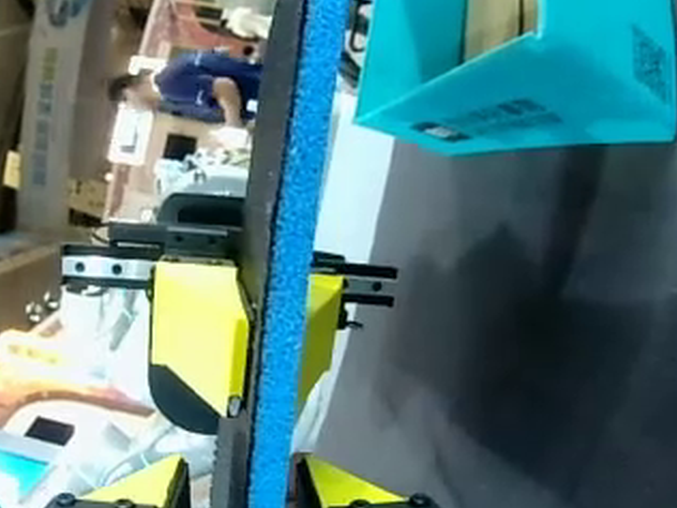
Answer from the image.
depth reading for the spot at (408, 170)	28.5 inches
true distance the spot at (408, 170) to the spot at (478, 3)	11.6 inches
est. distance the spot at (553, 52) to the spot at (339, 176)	39.9 inches
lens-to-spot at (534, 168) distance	16.3 inches
